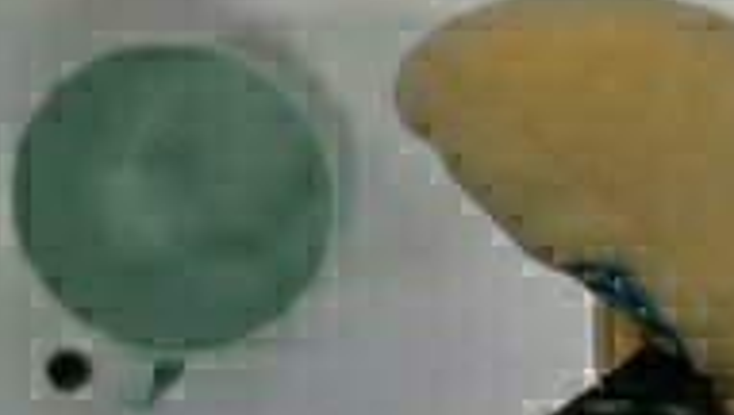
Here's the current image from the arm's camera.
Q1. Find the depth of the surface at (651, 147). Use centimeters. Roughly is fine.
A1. 15cm

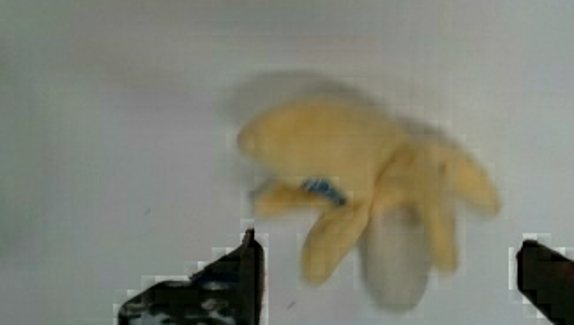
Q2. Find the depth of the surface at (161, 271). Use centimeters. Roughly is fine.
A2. 27cm

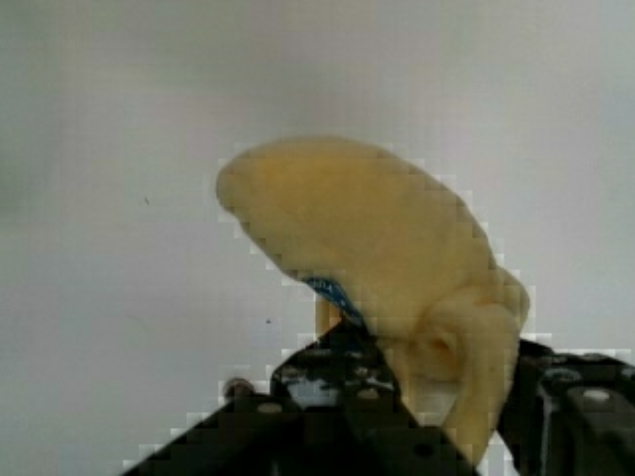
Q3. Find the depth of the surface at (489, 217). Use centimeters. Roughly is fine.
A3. 31cm

